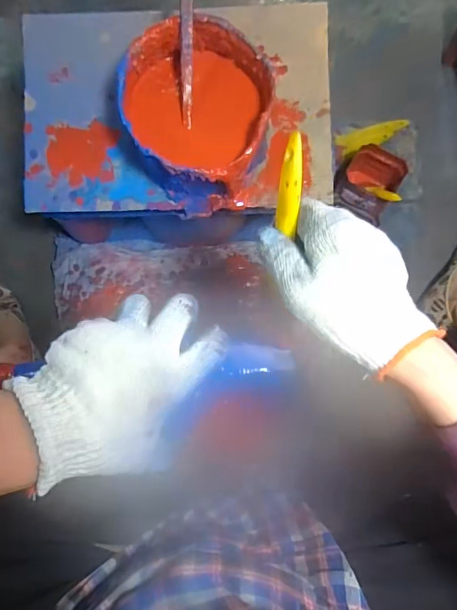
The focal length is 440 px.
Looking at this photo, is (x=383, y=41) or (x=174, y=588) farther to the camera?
(x=383, y=41)

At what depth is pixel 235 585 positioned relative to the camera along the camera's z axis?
329 millimetres

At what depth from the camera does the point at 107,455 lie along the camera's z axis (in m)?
0.261

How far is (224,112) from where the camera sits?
1.695 feet

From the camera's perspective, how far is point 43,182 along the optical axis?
1.737ft

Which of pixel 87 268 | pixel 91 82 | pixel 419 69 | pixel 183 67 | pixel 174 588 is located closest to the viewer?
pixel 174 588

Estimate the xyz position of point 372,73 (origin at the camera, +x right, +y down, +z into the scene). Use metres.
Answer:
(0.272, -0.439, 0.848)

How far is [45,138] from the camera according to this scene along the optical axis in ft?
1.743

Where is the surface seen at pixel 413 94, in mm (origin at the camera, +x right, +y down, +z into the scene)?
(342, -389, 830)

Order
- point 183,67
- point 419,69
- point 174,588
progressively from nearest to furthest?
point 174,588, point 183,67, point 419,69

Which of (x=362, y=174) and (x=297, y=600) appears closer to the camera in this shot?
(x=297, y=600)

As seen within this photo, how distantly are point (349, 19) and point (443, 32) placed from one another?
0.583 feet

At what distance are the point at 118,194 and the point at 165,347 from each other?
31.7cm

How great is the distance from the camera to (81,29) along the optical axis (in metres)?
0.539

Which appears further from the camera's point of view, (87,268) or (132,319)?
(87,268)

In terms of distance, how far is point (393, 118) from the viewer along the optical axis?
0.815m

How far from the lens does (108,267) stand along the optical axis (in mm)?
734

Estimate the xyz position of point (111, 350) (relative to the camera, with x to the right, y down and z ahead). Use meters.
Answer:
(-0.073, 0.028, 0.268)

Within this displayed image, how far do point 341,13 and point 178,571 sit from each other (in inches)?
38.40

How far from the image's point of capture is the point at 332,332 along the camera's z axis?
27.6 centimetres

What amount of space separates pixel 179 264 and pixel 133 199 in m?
0.224

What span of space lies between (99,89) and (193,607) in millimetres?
555

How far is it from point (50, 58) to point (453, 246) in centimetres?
68.9
